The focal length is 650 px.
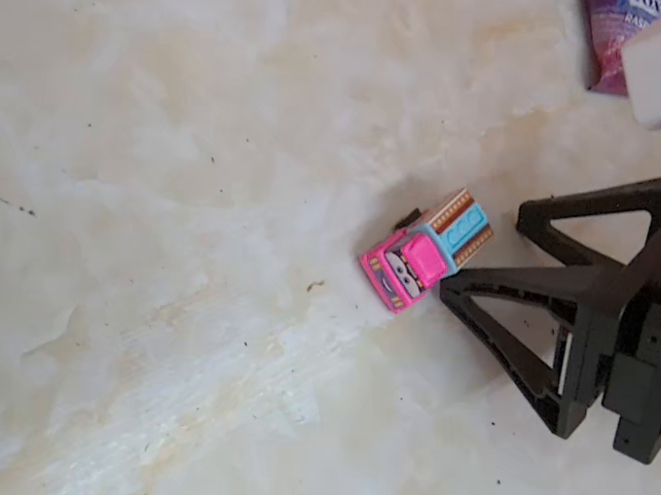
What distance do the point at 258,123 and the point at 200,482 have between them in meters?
0.150

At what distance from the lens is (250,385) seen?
10.28 inches

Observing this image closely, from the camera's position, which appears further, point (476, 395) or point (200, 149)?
point (476, 395)

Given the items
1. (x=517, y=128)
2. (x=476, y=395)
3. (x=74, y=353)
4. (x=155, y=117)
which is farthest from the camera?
(x=517, y=128)

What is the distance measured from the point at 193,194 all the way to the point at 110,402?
89 mm

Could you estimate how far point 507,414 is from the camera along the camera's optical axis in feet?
1.029

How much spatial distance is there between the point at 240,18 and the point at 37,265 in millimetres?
146

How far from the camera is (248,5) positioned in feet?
1.049

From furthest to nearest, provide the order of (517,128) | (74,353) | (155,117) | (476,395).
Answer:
(517,128), (476,395), (155,117), (74,353)

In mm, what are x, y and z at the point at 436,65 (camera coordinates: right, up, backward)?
(52, 86, -362)

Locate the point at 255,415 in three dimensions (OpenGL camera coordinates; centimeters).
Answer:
(-3.1, -6.4, -25.8)

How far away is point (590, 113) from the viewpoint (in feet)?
1.328

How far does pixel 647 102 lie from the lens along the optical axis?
23.6 cm

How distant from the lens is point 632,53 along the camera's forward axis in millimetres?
234

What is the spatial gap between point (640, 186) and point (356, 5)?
0.157m

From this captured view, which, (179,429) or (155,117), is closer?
(179,429)

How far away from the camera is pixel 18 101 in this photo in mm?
255

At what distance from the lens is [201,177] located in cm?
28.1

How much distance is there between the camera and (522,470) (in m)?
0.308

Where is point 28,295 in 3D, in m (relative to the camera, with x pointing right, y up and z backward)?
(-0.113, -0.017, -0.233)

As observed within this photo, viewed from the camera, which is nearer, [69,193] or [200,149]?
[69,193]

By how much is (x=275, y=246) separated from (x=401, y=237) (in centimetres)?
5.5

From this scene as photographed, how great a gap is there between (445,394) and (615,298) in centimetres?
9.3
